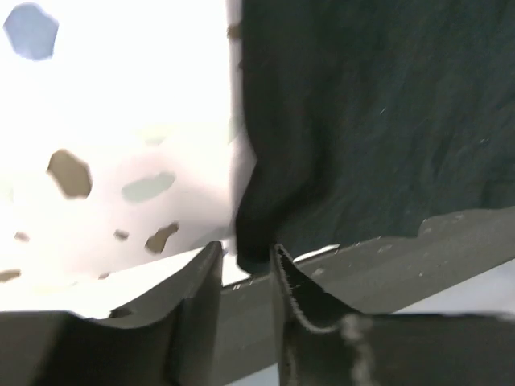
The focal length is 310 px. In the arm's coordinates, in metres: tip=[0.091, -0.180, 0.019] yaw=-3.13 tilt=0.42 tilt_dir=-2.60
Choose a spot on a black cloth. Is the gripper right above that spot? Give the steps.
Black cloth: pixel (380, 100)
Going straight down, the gripper lands at: (240, 236)
Error right in the image ≈ 0.067 m
Error up in the image ≈ 0.060 m
Image right, in the arm's axes = (cos(yaw), sin(yaw)) = (cos(-3.13), sin(-3.13)) = (-1.000, -0.012)
Image up, in the arm's axes = (-sin(yaw), cos(yaw)) = (0.012, -1.000)
Move = error right × image right + error up × image up = 0.067 × (-1.000, -0.012) + 0.060 × (0.012, -1.000) = (-0.066, -0.061) m
New position = tip + move = (0.091, -0.180) + (-0.066, -0.061) = (0.025, -0.241) m
Length of the move = √((-0.066)² + (-0.061)²) = 0.090 m
Lined up (within 0.02 m)? 0.090 ≥ 0.02, so no
